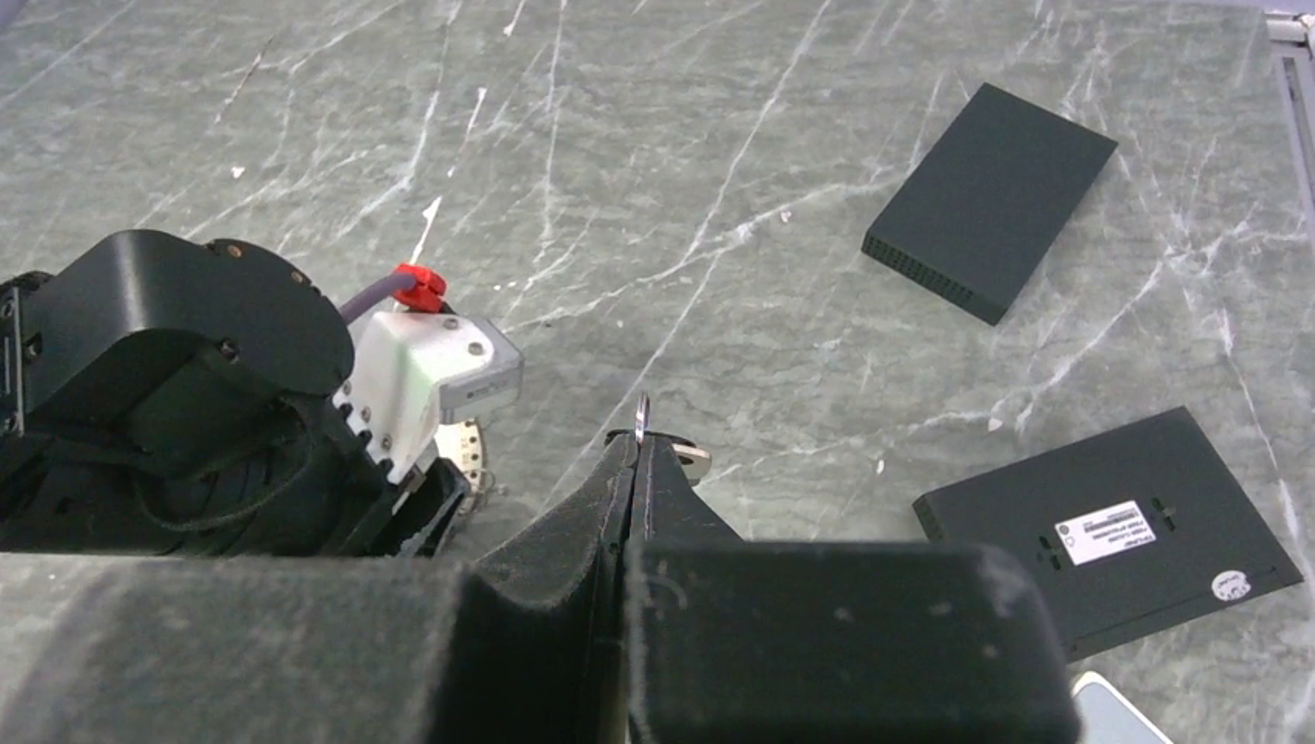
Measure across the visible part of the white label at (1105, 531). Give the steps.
Real size ≈ 4.5 cm
Opposite edges: (1065, 545), (1145, 519)
Apparent size = √((1145 - 1065)² + (545 - 519)²) = 84 px
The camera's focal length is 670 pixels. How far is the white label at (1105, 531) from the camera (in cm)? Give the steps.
Distance from the camera = focal length · real size / apparent size = 670 · 4.5 / 84 = 35.9 cm
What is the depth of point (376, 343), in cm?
28.7
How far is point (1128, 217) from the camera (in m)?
0.454
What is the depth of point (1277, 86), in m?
0.490
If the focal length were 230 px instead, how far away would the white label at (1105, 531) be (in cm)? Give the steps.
Distance from the camera = focal length · real size / apparent size = 230 · 4.5 / 84 = 12.3 cm
